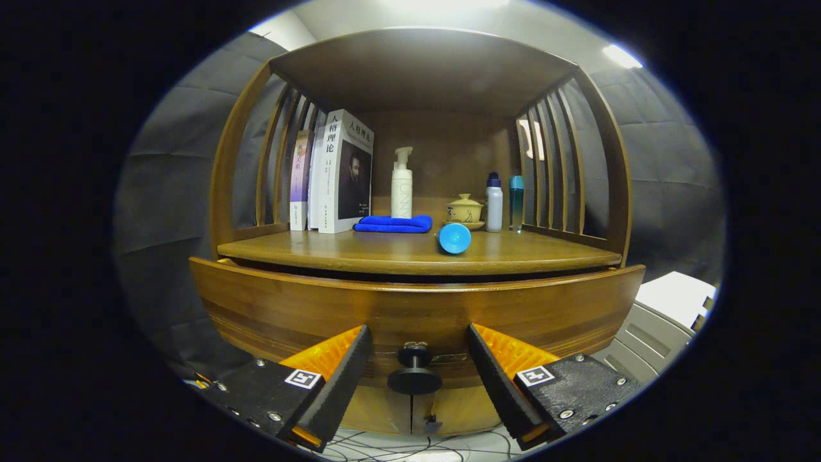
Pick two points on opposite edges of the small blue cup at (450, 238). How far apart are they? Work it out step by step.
Actual size ~ 3.4 cm
Endpoints: (439, 238), (471, 238)
Size in the image = 471 - 439 = 32 px
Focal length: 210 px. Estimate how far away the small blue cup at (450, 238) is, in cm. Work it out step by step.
Distance from the camera = focal length * actual size / size in the image = 210 * 3.4 / 32 = 22.3 cm
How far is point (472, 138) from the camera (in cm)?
49.5
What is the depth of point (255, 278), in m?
0.15
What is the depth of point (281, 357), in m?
0.16
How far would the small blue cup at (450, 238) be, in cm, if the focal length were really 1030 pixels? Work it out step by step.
Distance from the camera = focal length * actual size / size in the image = 1030 * 3.4 / 32 = 109.4 cm
